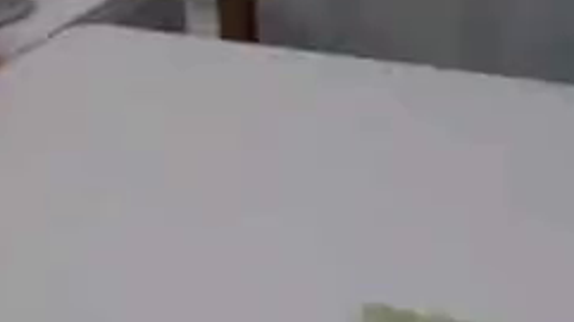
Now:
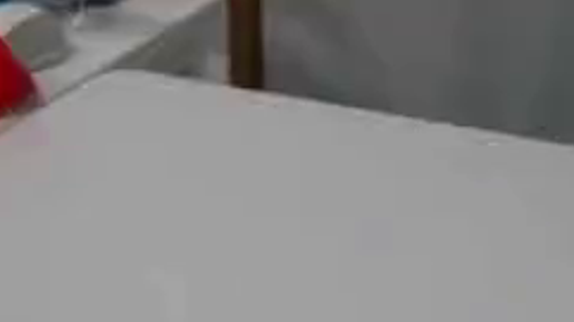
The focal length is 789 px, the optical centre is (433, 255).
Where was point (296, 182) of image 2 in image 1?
[276, 139]
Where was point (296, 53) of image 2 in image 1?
[288, 2]
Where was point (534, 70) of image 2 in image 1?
[541, 12]
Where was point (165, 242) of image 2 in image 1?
[127, 212]
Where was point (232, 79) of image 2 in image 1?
[220, 32]
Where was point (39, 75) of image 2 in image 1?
out of view
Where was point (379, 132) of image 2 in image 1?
[369, 80]
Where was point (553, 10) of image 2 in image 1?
out of view
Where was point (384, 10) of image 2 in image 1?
out of view
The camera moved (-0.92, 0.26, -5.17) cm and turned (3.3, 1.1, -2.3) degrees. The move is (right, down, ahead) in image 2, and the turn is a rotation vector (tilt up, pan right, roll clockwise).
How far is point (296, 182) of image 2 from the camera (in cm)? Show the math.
Same point in image 1: (276, 139)
Lens distortion: small
With the camera's turn undone = (276, 139) rotated by (-3.3, -1.1, 2.3) degrees = (265, 178)
Parallax in x = 265 − 296 = -31 px
Pixels from centre = 265 − 433 = -168 px
Depth = (focal length × move right − pixels from centre × move ahead) ÷ parallax = (789 × (-0.92) − (-168) × (-5.17)) ÷ (-31) = (-725.88 − 868.56) ÷ (-31) = -1594.44 ÷ (-31) = 51.4 cm
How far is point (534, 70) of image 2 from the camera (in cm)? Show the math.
Same point in image 1: (541, 12)
Lens distortion: small
With the camera's turn undone = (541, 12) rotated by (-3.3, -1.1, 2.3) degrees = (533, 66)
Parallax in y = 66 − 70 = -4 px, too small to triangulate
Depth ≈ 185.3 cm
